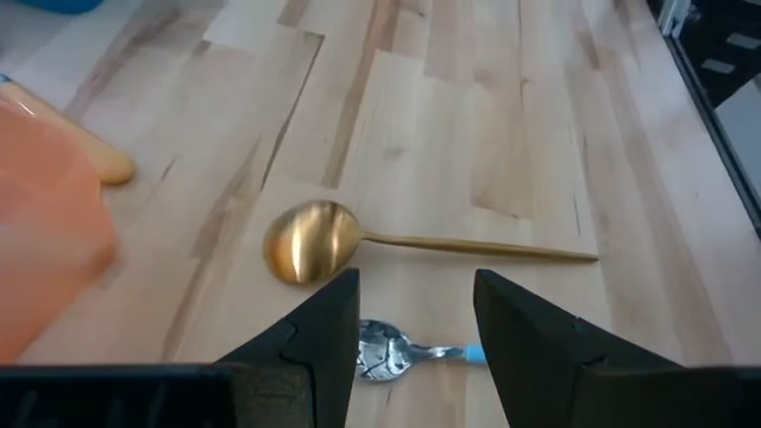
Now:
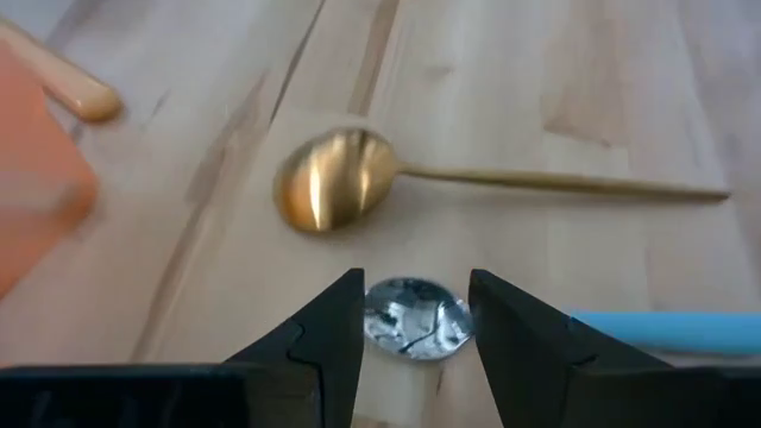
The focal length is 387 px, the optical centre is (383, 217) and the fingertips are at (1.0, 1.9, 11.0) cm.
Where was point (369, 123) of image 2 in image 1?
[339, 194]
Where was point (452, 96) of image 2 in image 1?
[404, 174]
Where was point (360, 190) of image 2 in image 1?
[332, 252]
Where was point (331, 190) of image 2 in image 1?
[309, 251]
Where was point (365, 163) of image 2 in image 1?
[335, 230]
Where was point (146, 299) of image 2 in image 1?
[161, 337]
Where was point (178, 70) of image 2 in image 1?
[182, 141]
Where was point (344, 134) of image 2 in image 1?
[320, 206]
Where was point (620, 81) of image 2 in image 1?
[530, 164]
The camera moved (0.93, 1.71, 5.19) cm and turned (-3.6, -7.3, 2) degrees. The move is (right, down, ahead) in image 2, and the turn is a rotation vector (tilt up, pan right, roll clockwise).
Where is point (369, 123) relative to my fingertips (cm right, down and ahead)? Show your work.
Match in image 1: (339, 194)
Lens distortion: small
Corrected for the turn = (339, 194) rotated by (3.6, 7.3, -2) degrees = (387, 170)
Disparity in y = 170 − 123 = 47 px
Pixels from centre = 170 − 217 = -47 px
Depth = (focal length × move down − pixels from centre × move ahead) ÷ disparity = (387 × 1.71 − (-47) × 5.19) ÷ 47 = (661.77 − (-243.93)) ÷ 47 = 905.7 ÷ 47 = 19.3 cm
Right of the camera = (x − centre x) × depth ÷ focal length = (369 − 383) × 19.3 ÷ 387 = -0.7 cm
Down from the camera = (y − centre y) × depth ÷ focal length = (123 − 217) × 19.3 ÷ 387 = -4.7 cm
From the fingertips = (right, down, depth) − fingertips = (-0.7, -4.7, 19.3) − (1.0, 1.9, 11.0) = (-1.7, -6.6, 8.3) cm
Between the fingers? no
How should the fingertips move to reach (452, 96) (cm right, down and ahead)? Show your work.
Match in image 1: (404, 174)
Lens distortion: small
Corrected for the turn = (404, 174) rotated by (3.6, 7.3, -2) degrees = (453, 147)
Disparity in y = 147 − 96 = 51 px
Pixels from centre = 147 − 217 = -70 px
Depth = (focal length × move down − pixels from centre × move ahead) ÷ disparity = (387 × 1.71 − (-70) × 5.19) ÷ 51 = (661.77 − (-363.3)) ÷ 51 = 1025.07 ÷ 51 = 20.1 cm
Right of the camera = (x − centre x) × depth ÷ focal length = (452 − 383) × 20.1 ÷ 387 = 3.6 cm
Down from the camera = (y − centre y) × depth ÷ focal length = (96 − 217) × 20.1 ÷ 387 = -6.3 cm
From the fingertips = (right, down, depth) − fingertips = (3.6, -6.3, 20.1) − (1.0, 1.9, 11.0) = (2.6, -8.2, 9.1) cm
Between the fingers? no
